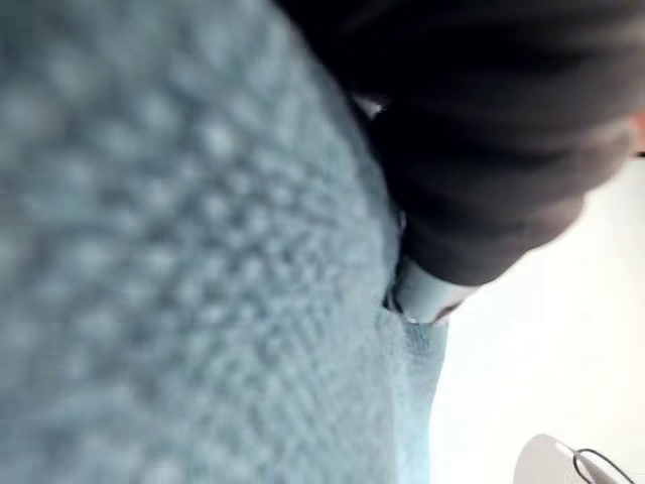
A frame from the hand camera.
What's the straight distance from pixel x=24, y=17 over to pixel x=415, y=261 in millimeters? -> roughly 75 mm
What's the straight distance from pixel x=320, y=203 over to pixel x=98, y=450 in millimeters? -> roughly 43 mm
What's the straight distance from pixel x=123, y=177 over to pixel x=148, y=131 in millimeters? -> roughly 7 mm
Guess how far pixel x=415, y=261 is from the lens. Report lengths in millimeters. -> roughly 76 mm
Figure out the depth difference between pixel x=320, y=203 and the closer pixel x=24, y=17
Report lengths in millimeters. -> roughly 22 mm
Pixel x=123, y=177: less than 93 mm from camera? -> yes
